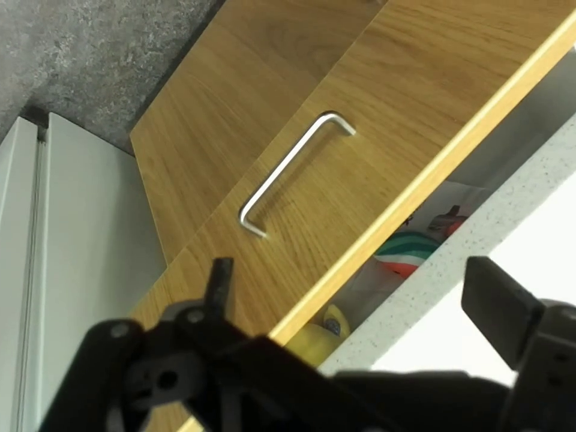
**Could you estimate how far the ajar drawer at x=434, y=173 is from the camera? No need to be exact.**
27 centimeters

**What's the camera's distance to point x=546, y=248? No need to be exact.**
30 centimeters

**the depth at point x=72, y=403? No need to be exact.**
8 centimeters

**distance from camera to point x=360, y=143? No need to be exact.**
32 centimeters

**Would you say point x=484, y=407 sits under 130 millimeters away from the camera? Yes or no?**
yes

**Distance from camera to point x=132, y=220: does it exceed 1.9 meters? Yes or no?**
no

